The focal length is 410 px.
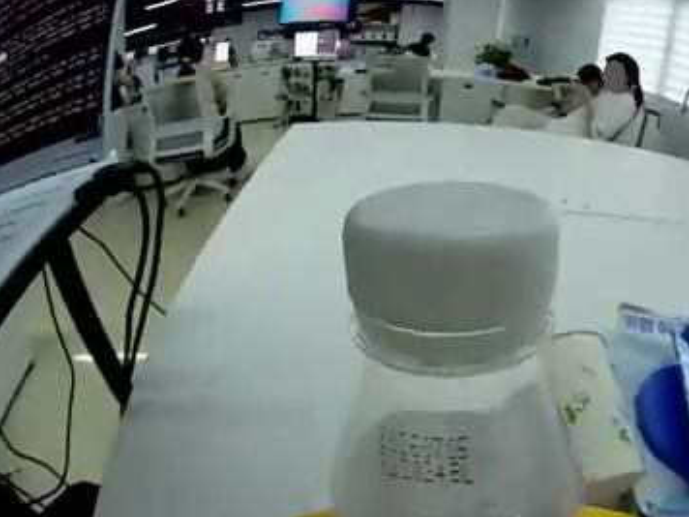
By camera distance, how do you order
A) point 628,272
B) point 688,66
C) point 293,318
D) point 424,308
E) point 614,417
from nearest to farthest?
point 424,308 → point 614,417 → point 293,318 → point 628,272 → point 688,66

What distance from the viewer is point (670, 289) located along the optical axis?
1.096 ft

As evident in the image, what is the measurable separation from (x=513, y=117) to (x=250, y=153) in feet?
7.874

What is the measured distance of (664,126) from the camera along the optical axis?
6.270 feet

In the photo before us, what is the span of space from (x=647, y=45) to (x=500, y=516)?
458.8 cm

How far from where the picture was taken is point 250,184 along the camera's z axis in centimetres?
63.9

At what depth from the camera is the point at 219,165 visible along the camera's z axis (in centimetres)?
299.3

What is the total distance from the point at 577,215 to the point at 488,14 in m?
5.929

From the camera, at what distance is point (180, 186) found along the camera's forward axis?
301.7 centimetres

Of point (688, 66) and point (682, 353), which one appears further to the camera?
point (688, 66)

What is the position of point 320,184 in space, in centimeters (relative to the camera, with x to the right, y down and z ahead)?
(-3.9, -10.9, 60.7)

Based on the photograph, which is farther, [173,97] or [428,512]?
[173,97]

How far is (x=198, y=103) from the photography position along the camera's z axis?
257.2 cm

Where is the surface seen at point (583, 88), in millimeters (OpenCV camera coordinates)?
(1501, -1240, 2276)

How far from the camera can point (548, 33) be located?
478.8cm

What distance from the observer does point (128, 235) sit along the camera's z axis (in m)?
2.561

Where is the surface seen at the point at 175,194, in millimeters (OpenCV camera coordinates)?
(-1376, -543, 3076)

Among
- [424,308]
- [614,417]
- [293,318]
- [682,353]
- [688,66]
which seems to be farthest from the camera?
[688,66]

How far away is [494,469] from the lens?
0.199 ft

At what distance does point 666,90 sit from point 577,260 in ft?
12.490

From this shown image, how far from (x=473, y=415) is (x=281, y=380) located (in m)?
0.228

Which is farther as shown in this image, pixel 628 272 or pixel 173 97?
pixel 173 97

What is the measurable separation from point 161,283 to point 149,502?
6.537 feet
